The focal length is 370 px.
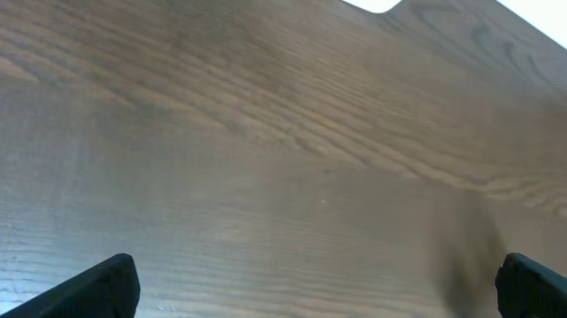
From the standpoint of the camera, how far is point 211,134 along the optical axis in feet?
1.24

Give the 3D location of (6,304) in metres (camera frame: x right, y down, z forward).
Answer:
(-0.208, 0.110, 0.302)

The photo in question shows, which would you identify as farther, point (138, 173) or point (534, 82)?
point (534, 82)

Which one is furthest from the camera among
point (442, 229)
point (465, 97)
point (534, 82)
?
point (534, 82)

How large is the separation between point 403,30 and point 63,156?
17.18 inches

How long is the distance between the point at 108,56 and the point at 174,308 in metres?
0.24

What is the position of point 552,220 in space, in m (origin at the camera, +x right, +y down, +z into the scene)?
(0.508, 0.117, 0.661)

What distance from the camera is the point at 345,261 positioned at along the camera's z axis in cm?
44.3

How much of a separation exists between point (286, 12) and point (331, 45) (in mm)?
68

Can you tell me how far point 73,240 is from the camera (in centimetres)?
32.2

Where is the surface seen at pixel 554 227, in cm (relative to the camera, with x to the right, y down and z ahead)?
(51.4, 13.0, 66.4)

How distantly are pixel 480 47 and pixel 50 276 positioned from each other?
0.65 meters

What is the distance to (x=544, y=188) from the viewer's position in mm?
655

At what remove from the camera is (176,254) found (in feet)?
1.18

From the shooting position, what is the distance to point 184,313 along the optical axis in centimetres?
35.9

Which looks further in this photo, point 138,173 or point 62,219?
point 138,173

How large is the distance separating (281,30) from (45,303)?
38.8cm

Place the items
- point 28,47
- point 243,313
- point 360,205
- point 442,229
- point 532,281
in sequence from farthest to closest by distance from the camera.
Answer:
point 442,229 → point 360,205 → point 243,313 → point 28,47 → point 532,281

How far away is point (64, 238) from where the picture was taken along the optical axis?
320 millimetres

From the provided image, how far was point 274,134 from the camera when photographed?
40.9 cm

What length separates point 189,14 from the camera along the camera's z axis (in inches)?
14.72

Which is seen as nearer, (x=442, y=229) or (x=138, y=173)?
(x=138, y=173)
